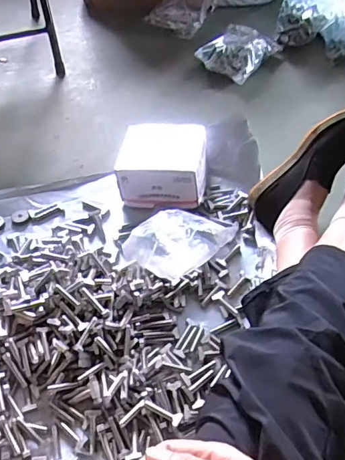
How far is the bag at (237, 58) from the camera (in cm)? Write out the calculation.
Edge pixels: (211, 71), (258, 31)
Actual size ≈ 15.0 cm
Size in pixels = √((258 - 211)² + (71 - 31)²) = 62 px
Focal length ≈ 470 px
Depth = focal length · actual size / size in pixels = 470 · 15.0 / 62 = 113.7 cm
